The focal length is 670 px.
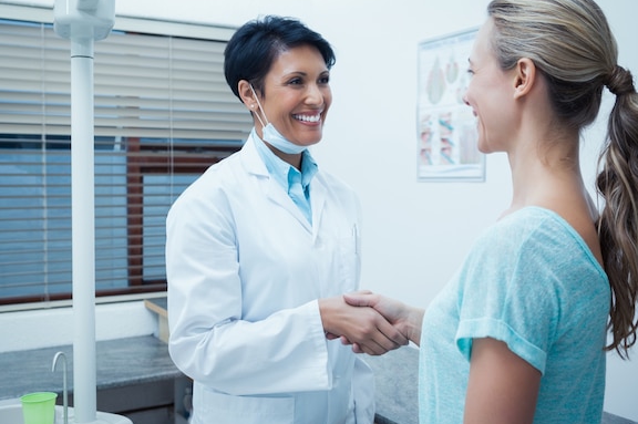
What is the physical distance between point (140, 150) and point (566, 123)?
240 centimetres

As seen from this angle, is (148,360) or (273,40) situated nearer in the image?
(273,40)

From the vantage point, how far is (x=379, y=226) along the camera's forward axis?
2.81 meters

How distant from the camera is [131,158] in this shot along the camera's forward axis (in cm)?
298

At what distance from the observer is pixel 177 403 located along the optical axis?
2922mm

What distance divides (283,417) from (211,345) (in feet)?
0.82

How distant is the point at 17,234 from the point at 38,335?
0.43 meters

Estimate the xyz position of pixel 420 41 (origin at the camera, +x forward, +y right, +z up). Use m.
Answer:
(2.51, 0.38, 0.64)

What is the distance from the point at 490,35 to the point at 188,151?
2.35 meters

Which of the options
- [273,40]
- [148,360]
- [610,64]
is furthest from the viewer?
[148,360]

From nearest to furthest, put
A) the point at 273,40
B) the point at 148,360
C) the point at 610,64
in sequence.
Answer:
the point at 610,64
the point at 273,40
the point at 148,360

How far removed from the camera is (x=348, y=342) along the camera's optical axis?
1417 millimetres

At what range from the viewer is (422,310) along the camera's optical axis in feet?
4.80

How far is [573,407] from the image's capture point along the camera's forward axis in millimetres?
869

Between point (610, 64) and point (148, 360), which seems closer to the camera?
point (610, 64)

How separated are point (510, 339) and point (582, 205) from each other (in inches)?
8.5

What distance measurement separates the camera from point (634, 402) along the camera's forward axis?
179 cm

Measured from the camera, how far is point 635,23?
68.5 inches

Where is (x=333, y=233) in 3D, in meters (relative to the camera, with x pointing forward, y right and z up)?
(1.64, 0.04, -0.05)

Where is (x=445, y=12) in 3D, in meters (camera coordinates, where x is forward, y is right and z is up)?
(2.38, 0.45, 0.71)

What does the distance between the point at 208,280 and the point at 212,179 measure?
25cm

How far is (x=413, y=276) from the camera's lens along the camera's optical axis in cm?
260

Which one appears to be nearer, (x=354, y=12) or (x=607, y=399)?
(x=607, y=399)
